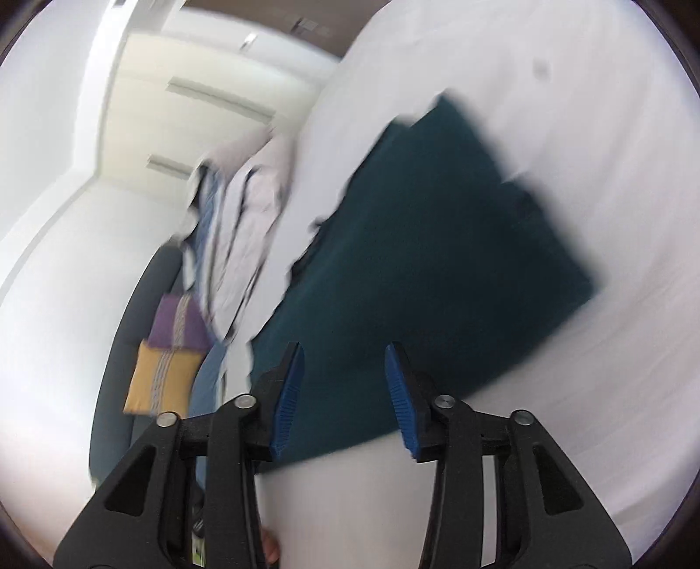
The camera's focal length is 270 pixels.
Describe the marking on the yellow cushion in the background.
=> A pale vertical band
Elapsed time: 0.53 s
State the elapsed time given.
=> 0.53 s
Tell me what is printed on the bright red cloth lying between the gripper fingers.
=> The cloth between the gripper fingers is dark green, not bright red, and no print is visible on it.
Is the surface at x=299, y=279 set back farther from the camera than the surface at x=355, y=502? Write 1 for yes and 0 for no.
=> 1
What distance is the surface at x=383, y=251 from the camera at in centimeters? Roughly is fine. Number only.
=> 20
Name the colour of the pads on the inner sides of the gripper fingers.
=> Blue
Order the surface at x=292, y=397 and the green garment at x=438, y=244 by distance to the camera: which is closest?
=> surface at x=292, y=397
